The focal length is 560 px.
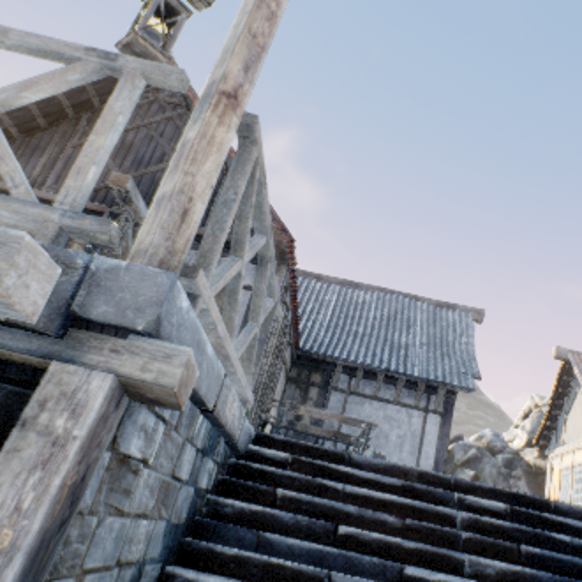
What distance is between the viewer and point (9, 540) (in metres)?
2.08

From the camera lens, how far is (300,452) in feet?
20.1

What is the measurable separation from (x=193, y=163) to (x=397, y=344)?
11.8m

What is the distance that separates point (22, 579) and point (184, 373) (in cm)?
87

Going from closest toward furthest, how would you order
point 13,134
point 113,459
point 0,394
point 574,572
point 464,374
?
1. point 0,394
2. point 113,459
3. point 574,572
4. point 13,134
5. point 464,374

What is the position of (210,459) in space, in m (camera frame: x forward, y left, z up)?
(4.81, 0.62, -1.38)

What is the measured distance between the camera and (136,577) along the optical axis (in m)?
3.52

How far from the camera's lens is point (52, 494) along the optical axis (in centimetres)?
216

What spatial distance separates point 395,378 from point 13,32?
38.7 ft

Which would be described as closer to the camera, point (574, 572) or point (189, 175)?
point (189, 175)

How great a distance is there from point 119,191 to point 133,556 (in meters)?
5.82

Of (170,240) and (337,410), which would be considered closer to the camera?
(170,240)

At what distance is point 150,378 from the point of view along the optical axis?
7.91 ft

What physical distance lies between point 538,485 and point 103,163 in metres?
22.3

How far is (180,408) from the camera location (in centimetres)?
256

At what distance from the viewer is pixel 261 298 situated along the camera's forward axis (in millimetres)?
4869

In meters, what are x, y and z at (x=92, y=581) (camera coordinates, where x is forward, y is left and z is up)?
(2.82, 0.90, -1.35)

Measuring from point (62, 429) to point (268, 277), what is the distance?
116 inches

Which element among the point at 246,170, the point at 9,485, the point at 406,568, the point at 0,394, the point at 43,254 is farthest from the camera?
the point at 406,568

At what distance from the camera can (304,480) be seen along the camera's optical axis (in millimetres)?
5538

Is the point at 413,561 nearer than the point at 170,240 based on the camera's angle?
No

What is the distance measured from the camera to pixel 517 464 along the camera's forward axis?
22.0 m

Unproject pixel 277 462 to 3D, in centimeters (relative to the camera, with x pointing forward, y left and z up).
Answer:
(585, 10, -175)
